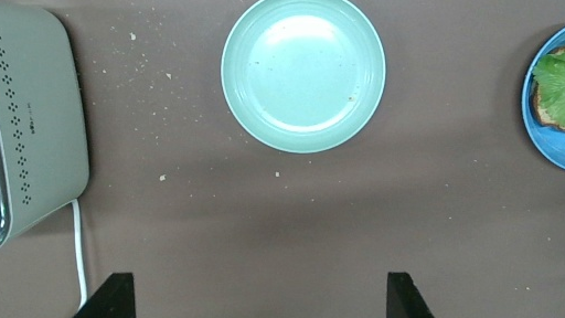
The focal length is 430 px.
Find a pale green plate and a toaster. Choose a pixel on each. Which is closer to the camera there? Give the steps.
Pale green plate: at (304, 65), depth ≈ 52.7 cm
Toaster: at (10, 139), depth ≈ 39.0 cm
Compare the depths: 39.0 < 52.7
Closer to the camera: toaster
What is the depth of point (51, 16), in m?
0.504
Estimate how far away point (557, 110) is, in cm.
50.8
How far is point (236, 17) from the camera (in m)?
0.525
